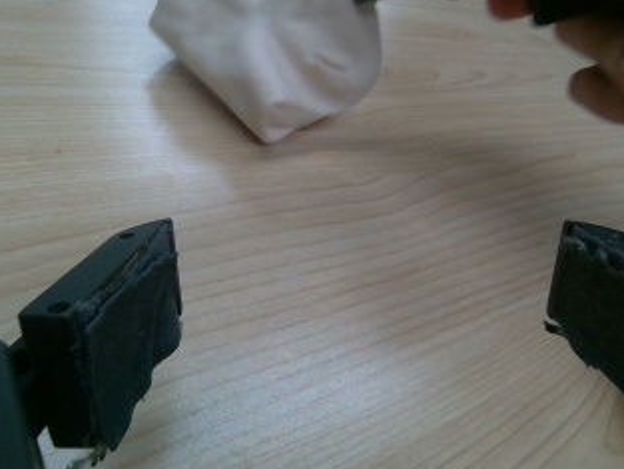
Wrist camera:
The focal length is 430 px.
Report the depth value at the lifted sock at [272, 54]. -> Around 0.179 metres
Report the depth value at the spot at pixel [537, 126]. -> Around 0.284 metres
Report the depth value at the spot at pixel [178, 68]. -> Around 0.214 metres
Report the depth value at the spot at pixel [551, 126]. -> Around 0.292 metres
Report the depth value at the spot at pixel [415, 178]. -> Around 0.206 metres
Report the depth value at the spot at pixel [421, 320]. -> Around 0.151 metres
